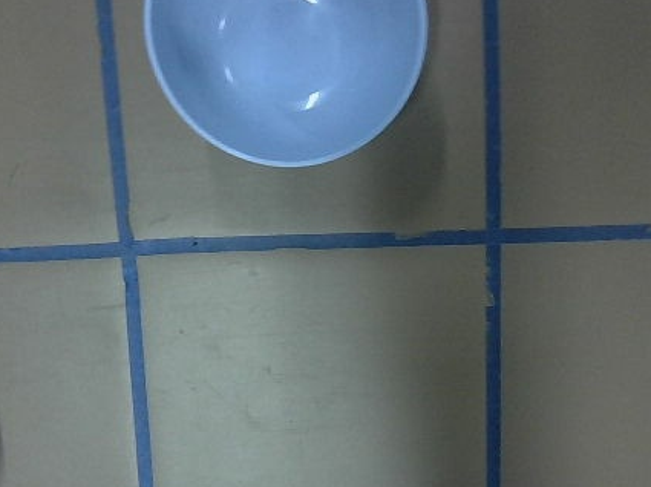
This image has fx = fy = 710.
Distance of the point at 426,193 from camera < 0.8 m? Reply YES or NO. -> YES.
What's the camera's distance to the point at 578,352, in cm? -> Around 47.8 cm.
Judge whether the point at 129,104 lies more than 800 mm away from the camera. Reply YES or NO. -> NO.
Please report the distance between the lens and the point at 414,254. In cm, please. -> Around 47.0 cm.
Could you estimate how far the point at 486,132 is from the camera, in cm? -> Around 46.3 cm.
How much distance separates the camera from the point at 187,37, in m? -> Around 0.412 m.
